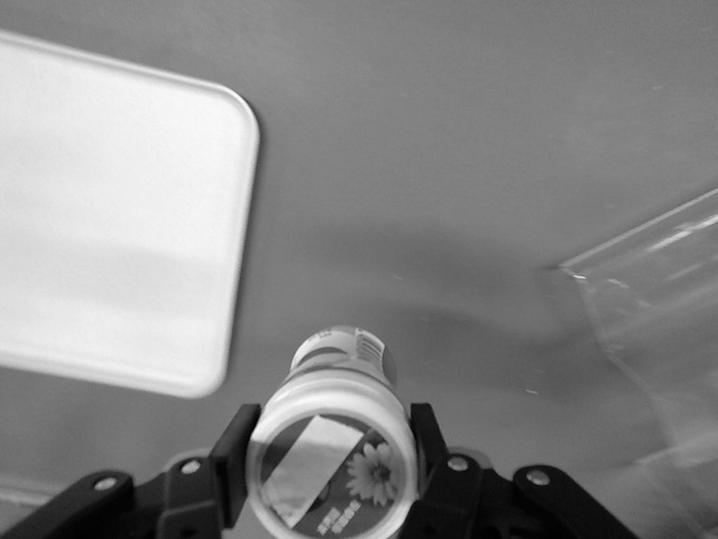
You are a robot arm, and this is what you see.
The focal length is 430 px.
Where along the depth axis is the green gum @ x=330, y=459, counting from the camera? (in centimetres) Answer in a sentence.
The depth is 13.1 cm.
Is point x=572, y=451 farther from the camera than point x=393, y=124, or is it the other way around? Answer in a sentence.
That's point x=572, y=451.
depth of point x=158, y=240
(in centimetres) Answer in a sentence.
Its depth is about 35.9 cm.
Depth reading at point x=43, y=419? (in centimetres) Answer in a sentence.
That's 40.7 cm.
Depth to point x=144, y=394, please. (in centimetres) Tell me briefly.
About 40.2 cm from the camera.
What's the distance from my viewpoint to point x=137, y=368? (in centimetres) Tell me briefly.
Approximately 39.2 cm.
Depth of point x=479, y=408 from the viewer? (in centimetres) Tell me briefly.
Estimated at 41.7 cm.
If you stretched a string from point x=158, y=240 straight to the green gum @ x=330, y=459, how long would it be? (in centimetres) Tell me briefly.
Approximately 29.1 cm.
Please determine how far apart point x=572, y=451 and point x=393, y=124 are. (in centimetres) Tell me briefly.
Around 36.6 cm, point to point.
